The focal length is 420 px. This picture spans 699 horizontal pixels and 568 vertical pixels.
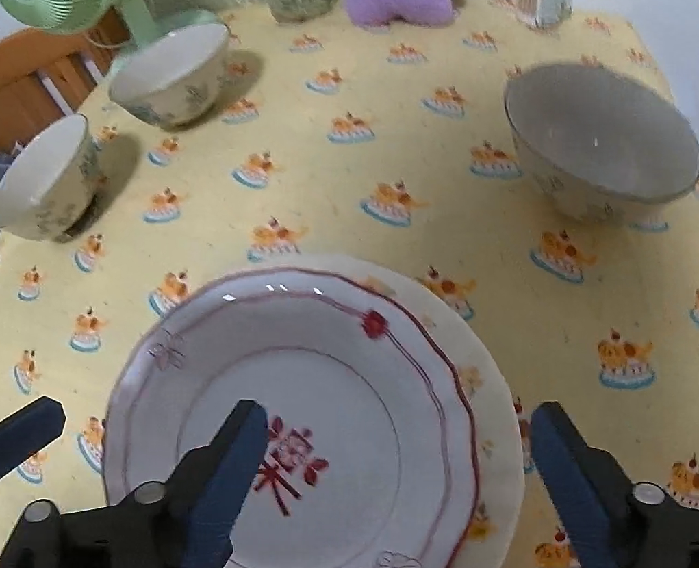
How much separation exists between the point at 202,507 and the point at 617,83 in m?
0.31

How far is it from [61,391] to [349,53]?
0.40 meters

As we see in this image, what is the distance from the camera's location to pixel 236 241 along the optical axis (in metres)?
0.29

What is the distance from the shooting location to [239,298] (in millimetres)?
204

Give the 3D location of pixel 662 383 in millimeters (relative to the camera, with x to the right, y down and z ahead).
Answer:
(177, 57, 187)

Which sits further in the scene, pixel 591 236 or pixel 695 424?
pixel 591 236

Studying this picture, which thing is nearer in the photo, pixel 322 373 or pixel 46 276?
pixel 322 373

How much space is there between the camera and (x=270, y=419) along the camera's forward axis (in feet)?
0.65

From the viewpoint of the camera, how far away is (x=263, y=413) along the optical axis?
0.11 meters

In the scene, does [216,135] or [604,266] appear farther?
[216,135]

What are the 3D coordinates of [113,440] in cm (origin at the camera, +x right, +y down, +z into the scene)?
(-12.1, 7.6, 17.8)

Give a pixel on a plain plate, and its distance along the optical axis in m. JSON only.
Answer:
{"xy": [496, 443], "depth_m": 0.155}

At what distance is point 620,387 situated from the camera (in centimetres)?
19.3

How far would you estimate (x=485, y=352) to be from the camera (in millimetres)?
178

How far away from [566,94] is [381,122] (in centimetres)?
14.6

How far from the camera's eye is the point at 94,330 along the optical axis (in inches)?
10.91

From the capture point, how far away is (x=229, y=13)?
19.65 inches
